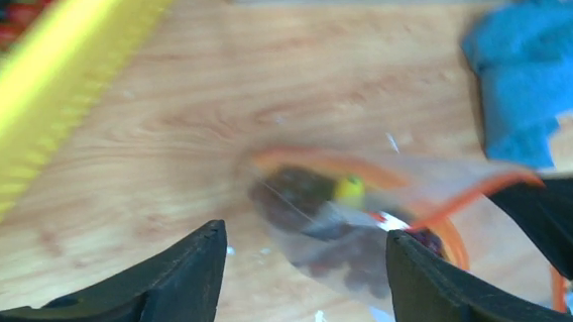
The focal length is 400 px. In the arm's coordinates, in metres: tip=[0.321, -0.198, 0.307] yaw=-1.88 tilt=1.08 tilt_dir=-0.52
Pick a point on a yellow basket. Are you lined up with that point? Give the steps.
Yellow basket: pixel (39, 94)
Spot straight below the gripper: (207, 241)
Gap right in the image ≈ -0.109 m
Gap up in the image ≈ 0.061 m
Image right, in the arm's axes = (cos(yaw), sin(yaw)) = (cos(-1.88), sin(-1.88)) = (-0.304, -0.953)
Image up, in the arm's axes = (-sin(yaw), cos(yaw)) = (0.953, -0.304)
Move = gap right × image right + gap up × image up = -0.109 × (-0.304, -0.953) + 0.061 × (0.953, -0.304) = (0.091, 0.085) m
Goal = tip + move = (0.321, -0.198) + (0.091, 0.085) = (0.412, -0.113) m
Distance to move = √(0.091² + 0.085²) = 0.125 m
Lined up (within 0.02 m)? 0.125 ≥ 0.02, so no
